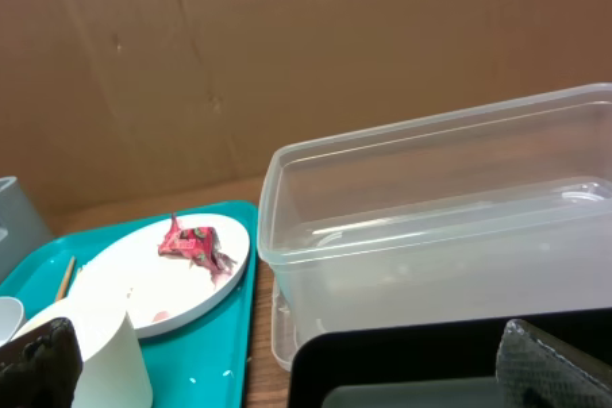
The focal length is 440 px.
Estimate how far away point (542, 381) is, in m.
0.08
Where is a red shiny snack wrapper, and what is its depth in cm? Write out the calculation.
Location: (189, 243)
Edges: (192, 261), (209, 227)
Apparent size = √((209 - 192)² + (261 - 227)²) = 38 px
Real size ≈ 3.8 cm
Distance from the camera = focal length × real size / apparent size = 440 × 3.8 / 38 = 44.0 cm
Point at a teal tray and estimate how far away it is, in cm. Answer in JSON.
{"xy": [196, 357], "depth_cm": 34.8}
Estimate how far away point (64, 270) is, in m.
0.52
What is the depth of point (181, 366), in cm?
34.2
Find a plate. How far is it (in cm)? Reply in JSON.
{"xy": [169, 287], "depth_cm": 43.7}
